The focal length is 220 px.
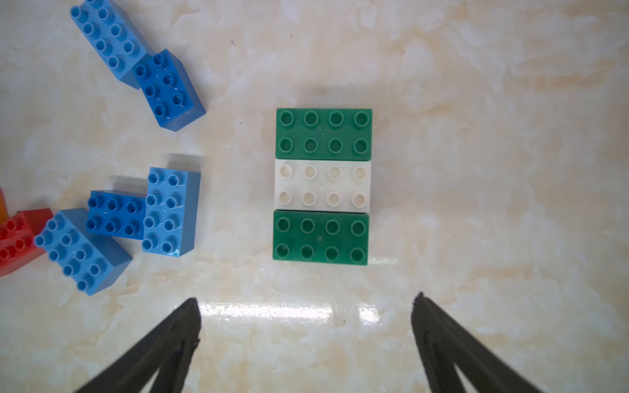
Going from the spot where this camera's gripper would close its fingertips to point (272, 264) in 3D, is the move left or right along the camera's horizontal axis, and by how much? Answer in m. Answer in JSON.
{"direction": "left", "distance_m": 0.031}

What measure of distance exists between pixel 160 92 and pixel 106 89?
0.228 ft

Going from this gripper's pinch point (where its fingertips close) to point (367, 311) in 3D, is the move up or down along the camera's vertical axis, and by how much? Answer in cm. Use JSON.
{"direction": "down", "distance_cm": 4.4}

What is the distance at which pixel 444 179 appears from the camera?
0.588 feet

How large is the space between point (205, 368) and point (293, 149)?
19.5cm

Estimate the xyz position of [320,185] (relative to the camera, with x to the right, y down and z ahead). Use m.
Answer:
(0.009, -0.003, 0.145)

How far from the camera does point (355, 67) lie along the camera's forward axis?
7.17 inches

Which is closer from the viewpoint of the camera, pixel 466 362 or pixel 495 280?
pixel 466 362

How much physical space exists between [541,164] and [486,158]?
0.140 ft

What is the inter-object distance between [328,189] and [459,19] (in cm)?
17.1

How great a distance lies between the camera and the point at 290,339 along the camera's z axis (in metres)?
0.188

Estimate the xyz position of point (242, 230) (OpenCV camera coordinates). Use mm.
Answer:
(-56, 32, 189)

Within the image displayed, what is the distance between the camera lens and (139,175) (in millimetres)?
193

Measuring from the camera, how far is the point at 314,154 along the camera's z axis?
146 millimetres

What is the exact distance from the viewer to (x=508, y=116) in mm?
176

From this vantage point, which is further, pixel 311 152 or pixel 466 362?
pixel 311 152

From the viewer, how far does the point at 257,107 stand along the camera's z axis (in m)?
0.187

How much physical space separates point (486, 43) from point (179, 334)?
0.266 m

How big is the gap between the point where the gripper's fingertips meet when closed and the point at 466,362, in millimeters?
56

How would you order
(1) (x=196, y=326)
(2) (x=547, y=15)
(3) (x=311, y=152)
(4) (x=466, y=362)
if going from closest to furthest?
(4) (x=466, y=362) < (1) (x=196, y=326) < (3) (x=311, y=152) < (2) (x=547, y=15)

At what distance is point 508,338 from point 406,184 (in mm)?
143

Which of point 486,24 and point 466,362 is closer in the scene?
point 466,362

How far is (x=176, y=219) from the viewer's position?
0.170 m

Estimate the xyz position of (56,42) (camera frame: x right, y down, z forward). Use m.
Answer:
(-0.225, -0.124, 0.197)

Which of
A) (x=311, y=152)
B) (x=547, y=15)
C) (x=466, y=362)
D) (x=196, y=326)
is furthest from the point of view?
(x=547, y=15)

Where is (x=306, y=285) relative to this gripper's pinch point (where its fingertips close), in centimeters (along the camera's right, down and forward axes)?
(-0.2, 2.5, 9.1)

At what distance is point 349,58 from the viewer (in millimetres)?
182
